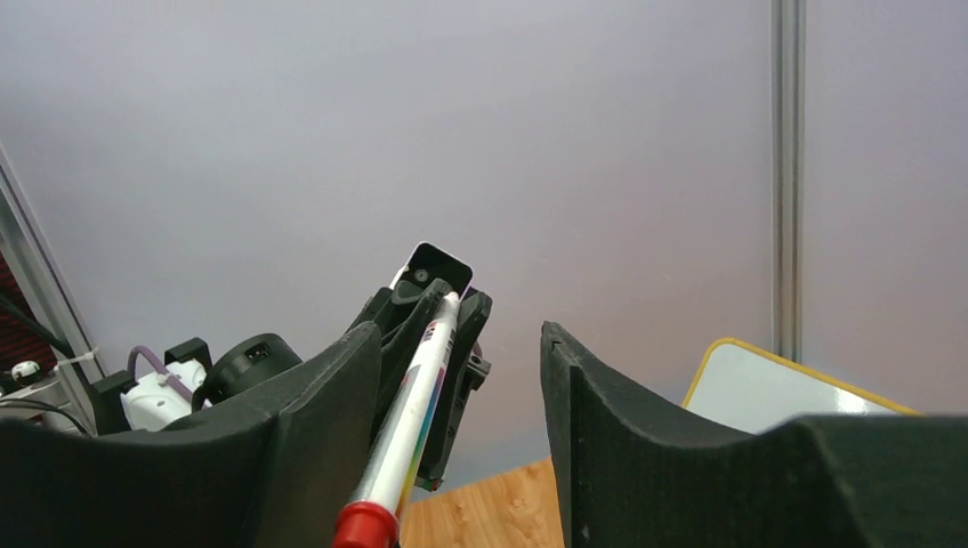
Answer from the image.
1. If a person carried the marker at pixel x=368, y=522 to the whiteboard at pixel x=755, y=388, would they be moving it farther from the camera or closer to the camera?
farther
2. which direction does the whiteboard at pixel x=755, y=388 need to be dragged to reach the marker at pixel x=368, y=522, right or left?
left
